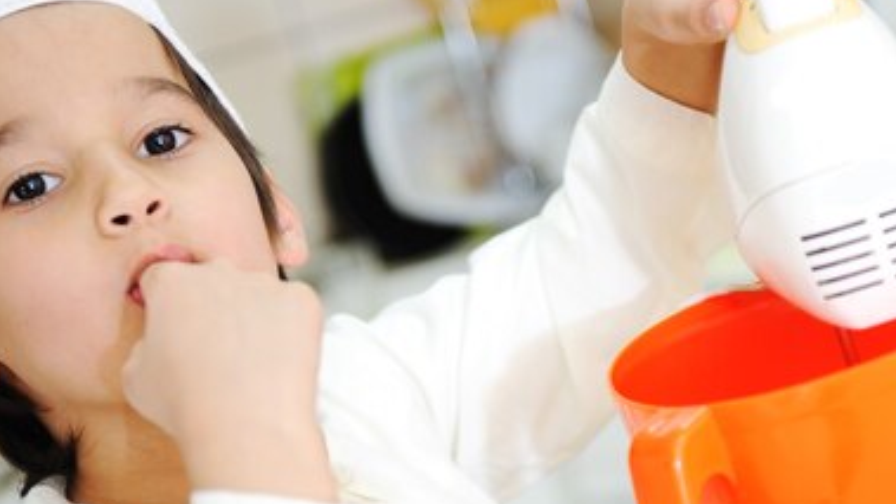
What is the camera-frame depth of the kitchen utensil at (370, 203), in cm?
219.3
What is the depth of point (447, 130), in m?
2.219
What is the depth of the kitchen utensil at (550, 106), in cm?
222.9
